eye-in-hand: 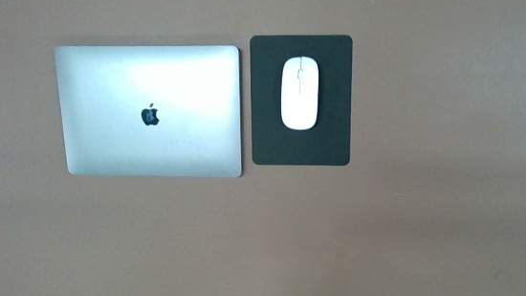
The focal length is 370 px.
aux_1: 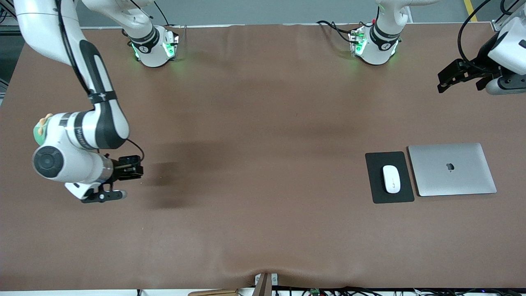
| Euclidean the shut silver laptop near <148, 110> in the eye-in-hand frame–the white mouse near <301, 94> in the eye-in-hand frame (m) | 0.26 |
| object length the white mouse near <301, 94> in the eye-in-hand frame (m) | 0.11 |
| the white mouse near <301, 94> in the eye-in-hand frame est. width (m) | 0.06 |
